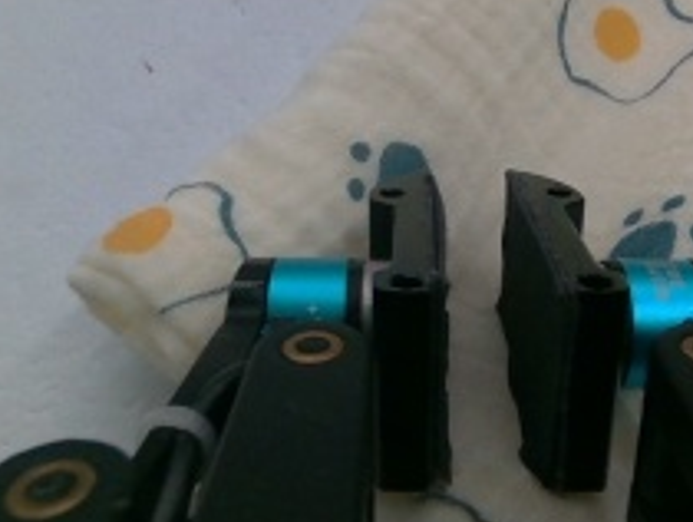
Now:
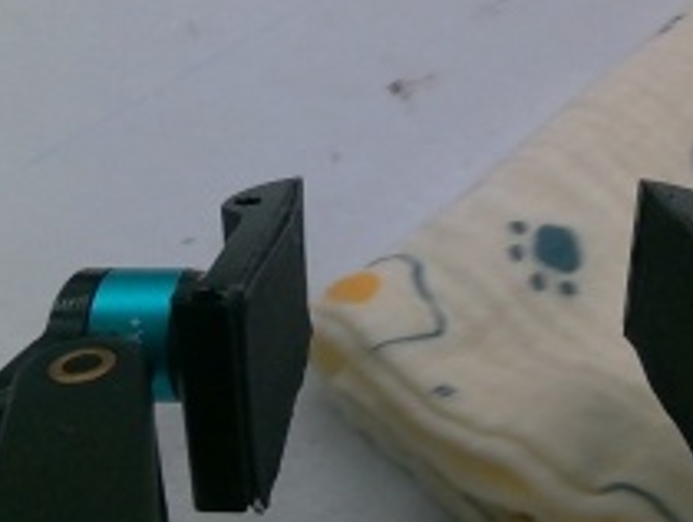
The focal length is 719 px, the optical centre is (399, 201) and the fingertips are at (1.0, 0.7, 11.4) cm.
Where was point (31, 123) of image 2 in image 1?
out of view
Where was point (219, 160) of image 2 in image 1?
[12, 94]
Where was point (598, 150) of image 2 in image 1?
[452, 23]
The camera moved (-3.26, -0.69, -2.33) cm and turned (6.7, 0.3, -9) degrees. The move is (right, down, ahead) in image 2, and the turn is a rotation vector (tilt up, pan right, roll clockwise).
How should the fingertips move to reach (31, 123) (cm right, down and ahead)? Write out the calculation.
In image 1: out of view, so can't triangulate
Estimated depth ~ 16.9 cm
Right of the camera = (x - centre x) * depth / focal length = (31 - 399) * 16.9 / 719 = -8.6 cm
Down from the camera = (y - centre y) * depth / focal length = (123 - 201) * 16.9 / 719 = -1.8 cm
From the fingertips = (right, down, depth) - fingertips = (-8.6, -1.8, 16.9) - (1.0, 0.7, 11.4) = (-9.6, -2.5, 5.5) cm
Between the fingers? no
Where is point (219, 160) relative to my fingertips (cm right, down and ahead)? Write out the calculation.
In image 1: (12, 94)
Lens distortion: small
With the camera's turn undone = (12, 94) rotated by (-6.7, -0.3, 9) degrees = (28, 120)
Disparity in x = 28 - 219 = -191 px
Pixels from centre = 28 - 399 = -371 px
Depth = (focal length * move right - pixels from centre * move ahead) / disparity = (719 * (-3.26) - (-371) * (-2.33)) / (-191) = (-2343.94 - 864.43) / (-191) = -3208.37 / (-191) = 16.8 cm
Right of the camera = (x - centre x) * depth / focal length = (219 - 399) * 16.8 / 719 = -4.2 cm
Down from the camera = (y - centre y) * depth / focal length = (160 - 201) * 16.8 / 719 = -1.0 cm
From the fingertips = (right, down, depth) - fingertips = (-4.2, -1.0, 16.8) - (1.0, 0.7, 11.4) = (-5.2, -1.7, 5.4) cm
Between the fingers? no
